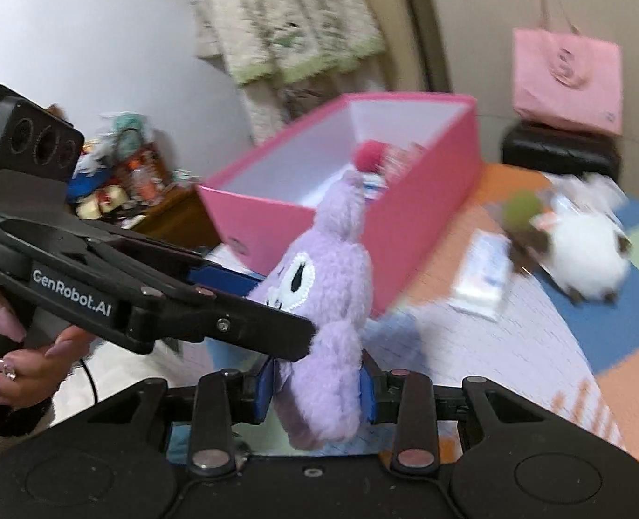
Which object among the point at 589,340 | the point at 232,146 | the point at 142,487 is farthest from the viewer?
the point at 232,146

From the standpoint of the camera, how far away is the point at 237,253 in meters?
0.380

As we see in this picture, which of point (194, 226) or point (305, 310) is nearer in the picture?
point (305, 310)

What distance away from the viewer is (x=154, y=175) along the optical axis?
1144mm

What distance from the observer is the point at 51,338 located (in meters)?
0.132

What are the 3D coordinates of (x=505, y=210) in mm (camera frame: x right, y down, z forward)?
(194, -54, 325)

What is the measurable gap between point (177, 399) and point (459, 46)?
1.157m

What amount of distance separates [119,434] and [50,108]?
1494 millimetres

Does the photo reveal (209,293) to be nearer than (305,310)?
Yes

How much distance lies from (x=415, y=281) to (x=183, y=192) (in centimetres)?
102.0

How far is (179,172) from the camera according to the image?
127.1cm

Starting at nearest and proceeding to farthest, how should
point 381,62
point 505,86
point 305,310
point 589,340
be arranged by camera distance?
point 305,310 → point 589,340 → point 505,86 → point 381,62

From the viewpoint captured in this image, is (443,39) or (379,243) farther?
(443,39)

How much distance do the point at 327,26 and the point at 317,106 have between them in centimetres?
49.9

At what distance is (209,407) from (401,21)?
133.3 cm

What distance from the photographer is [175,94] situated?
131.6cm

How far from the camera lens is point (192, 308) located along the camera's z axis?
0.361 ft

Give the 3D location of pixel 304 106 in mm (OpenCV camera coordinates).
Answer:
(-68, -708, 1497)

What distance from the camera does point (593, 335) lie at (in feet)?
0.676

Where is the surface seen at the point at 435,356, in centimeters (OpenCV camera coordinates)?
(8.7, 7.2, 24.4)

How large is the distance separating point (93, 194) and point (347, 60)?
1007mm

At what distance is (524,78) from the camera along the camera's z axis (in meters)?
0.718

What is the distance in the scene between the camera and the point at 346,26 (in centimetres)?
98.8
